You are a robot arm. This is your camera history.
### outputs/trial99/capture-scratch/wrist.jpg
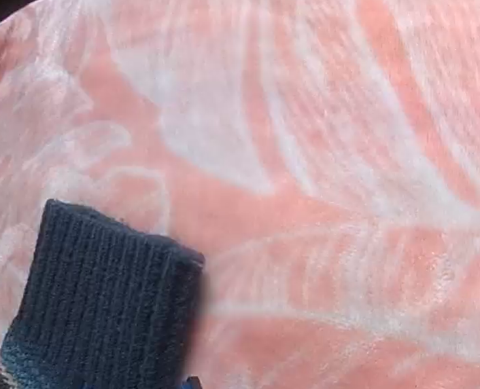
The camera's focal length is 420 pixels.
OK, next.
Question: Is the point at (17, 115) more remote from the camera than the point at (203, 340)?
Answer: yes

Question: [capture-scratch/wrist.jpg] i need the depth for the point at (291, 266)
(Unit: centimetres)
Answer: approximately 11.1 centimetres

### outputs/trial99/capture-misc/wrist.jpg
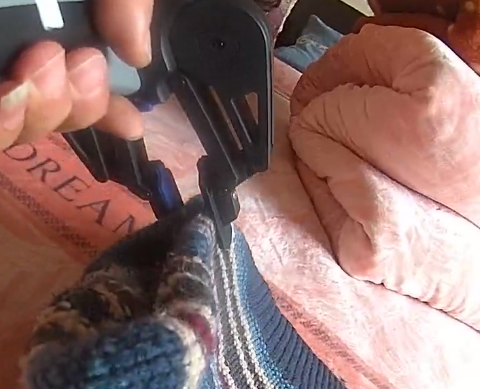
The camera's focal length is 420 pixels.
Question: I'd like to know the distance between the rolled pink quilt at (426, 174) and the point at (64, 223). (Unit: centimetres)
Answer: approximately 45.5 centimetres

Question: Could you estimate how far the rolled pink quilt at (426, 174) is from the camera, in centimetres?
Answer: approximately 53.4 centimetres

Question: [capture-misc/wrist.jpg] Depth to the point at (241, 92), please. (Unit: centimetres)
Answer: approximately 18.8 centimetres

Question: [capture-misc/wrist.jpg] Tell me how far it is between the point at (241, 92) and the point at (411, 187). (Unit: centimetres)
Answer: approximately 45.9 centimetres

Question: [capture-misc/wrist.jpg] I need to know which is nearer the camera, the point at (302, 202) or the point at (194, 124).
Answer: the point at (194, 124)

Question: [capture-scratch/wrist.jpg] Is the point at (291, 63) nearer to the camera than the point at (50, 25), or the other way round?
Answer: the point at (291, 63)

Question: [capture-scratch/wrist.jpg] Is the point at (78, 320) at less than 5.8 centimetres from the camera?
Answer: no

